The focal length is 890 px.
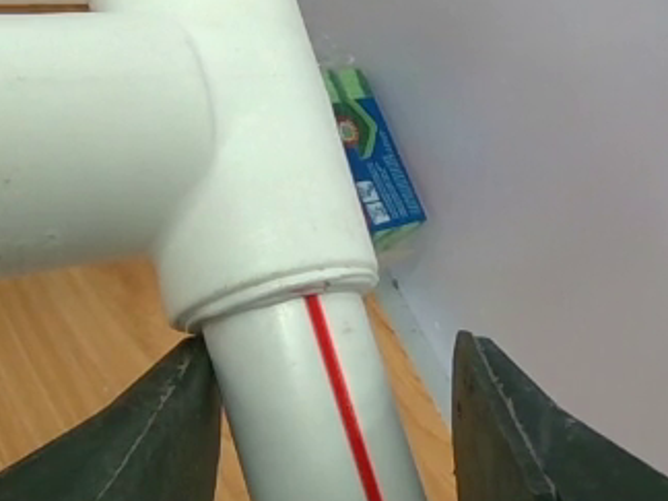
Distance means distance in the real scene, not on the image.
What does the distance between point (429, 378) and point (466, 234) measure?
11.3cm

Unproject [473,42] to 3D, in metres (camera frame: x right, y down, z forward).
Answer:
(0.084, -0.125, 0.532)

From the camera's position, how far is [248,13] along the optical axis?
0.134 meters

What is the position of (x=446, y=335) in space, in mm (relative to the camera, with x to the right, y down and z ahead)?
(79, 59, 617)

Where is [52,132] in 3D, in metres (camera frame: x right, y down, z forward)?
(-0.036, -0.015, 0.115)

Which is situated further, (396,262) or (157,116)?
(396,262)

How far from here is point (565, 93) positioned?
0.498 meters

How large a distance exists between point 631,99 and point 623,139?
0.022 m

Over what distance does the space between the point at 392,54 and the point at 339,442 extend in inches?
19.16

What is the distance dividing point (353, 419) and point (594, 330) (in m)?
0.437

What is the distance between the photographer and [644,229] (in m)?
0.487

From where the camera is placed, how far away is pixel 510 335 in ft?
1.895

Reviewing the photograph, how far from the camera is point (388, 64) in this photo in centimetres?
58.6

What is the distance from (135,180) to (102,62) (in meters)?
0.017

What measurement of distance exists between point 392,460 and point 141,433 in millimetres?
39

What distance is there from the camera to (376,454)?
0.400 feet

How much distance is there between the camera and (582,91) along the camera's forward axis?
1.608 feet

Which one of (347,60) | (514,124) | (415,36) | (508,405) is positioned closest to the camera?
(508,405)

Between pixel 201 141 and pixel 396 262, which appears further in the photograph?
pixel 396 262

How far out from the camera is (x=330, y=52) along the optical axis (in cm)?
61.9

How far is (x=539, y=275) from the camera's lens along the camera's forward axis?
0.549 meters

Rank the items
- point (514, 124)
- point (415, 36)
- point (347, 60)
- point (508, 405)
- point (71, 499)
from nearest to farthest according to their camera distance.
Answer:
point (71, 499) → point (508, 405) → point (514, 124) → point (415, 36) → point (347, 60)
